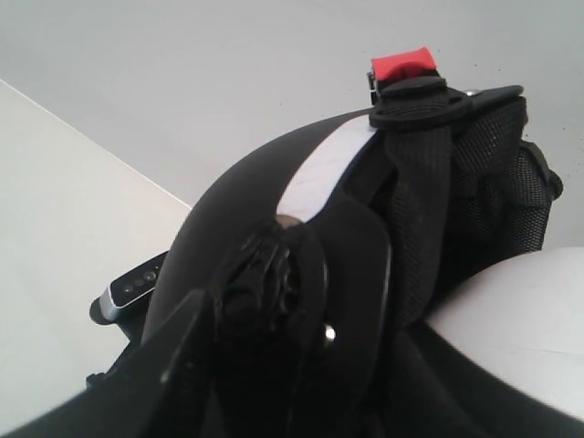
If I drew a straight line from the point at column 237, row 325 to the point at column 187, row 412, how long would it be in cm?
roughly 2.2 cm
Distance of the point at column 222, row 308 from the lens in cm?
roughly 9.0 cm
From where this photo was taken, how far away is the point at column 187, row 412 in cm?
roughly 6.6 cm
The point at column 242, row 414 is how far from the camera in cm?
roughly 8.5 cm
